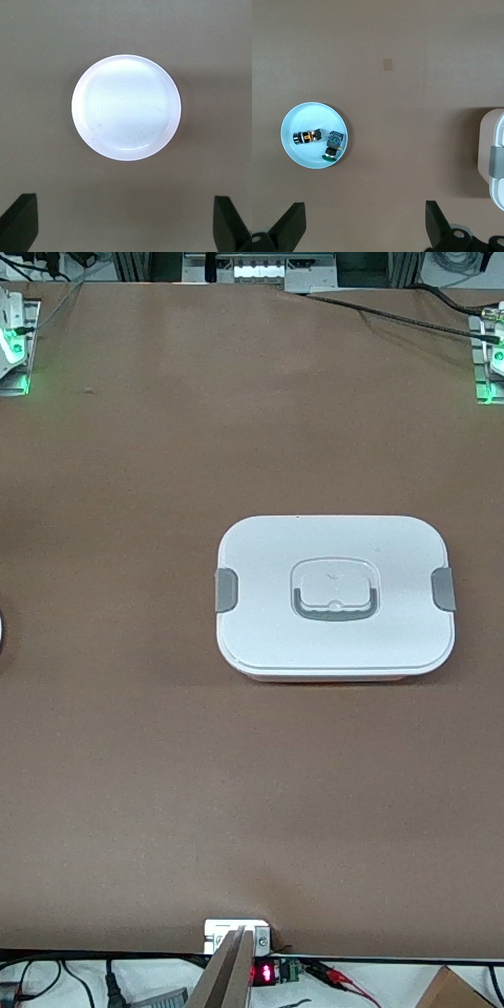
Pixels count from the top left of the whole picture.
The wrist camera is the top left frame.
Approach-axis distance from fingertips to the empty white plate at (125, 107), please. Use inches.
14.4 inches

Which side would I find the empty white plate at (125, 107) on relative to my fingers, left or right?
left

